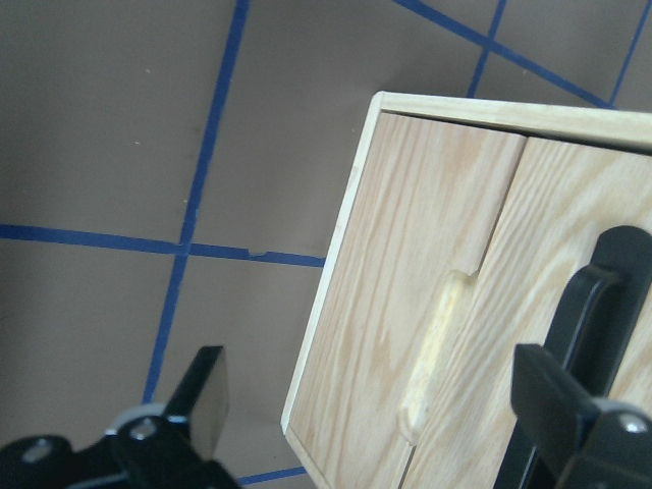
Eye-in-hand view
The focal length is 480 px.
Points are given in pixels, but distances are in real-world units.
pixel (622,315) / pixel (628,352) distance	19mm
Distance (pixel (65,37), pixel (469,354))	314mm
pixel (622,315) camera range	219mm
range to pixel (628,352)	222mm
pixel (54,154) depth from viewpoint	307mm
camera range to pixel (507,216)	282mm
